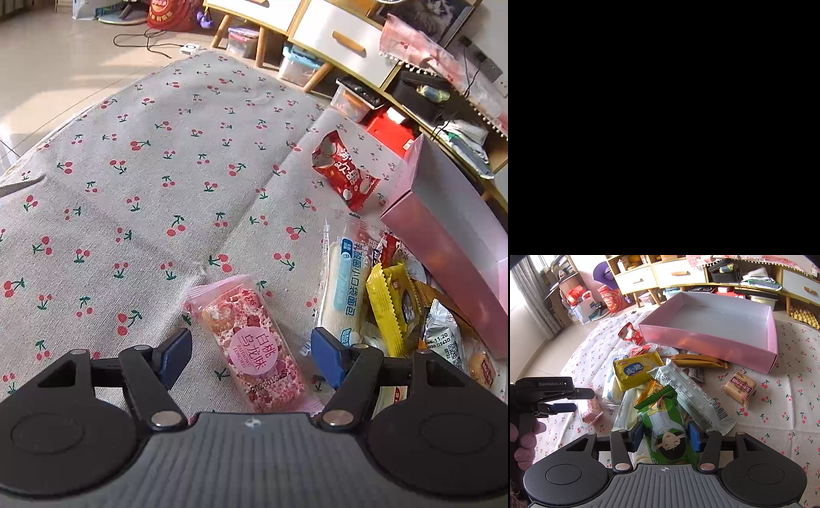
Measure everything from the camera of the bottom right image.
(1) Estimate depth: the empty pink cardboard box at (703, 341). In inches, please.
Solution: ~8.4 inches
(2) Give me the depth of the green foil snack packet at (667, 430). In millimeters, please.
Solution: ~117 millimeters
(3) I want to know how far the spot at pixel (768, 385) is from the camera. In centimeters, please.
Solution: ~18.7 centimeters
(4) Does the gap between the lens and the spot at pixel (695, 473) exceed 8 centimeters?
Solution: no
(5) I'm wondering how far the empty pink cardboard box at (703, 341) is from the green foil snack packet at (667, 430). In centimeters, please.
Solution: ~15.7 centimeters
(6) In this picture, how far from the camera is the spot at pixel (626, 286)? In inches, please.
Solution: ~39.5 inches
